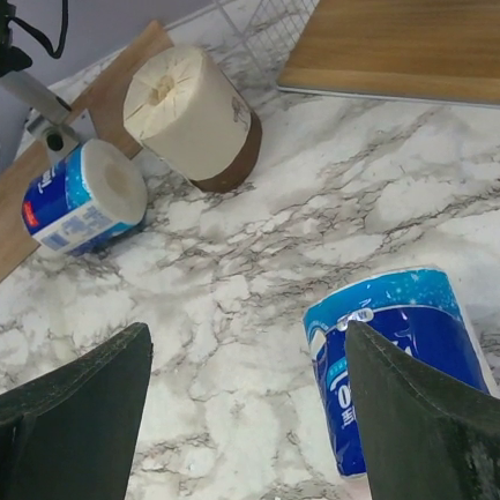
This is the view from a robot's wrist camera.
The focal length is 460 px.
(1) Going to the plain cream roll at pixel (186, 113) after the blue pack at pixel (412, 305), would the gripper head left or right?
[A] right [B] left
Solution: B
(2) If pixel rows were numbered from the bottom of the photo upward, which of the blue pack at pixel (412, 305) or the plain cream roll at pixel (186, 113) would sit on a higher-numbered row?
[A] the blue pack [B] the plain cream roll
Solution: B
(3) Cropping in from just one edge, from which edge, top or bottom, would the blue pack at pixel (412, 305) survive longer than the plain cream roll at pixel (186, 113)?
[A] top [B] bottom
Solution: A
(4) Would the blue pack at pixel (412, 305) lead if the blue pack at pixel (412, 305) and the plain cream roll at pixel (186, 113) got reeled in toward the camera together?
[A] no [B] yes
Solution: B
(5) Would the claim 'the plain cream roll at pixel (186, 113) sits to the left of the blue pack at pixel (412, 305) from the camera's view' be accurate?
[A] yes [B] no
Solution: A
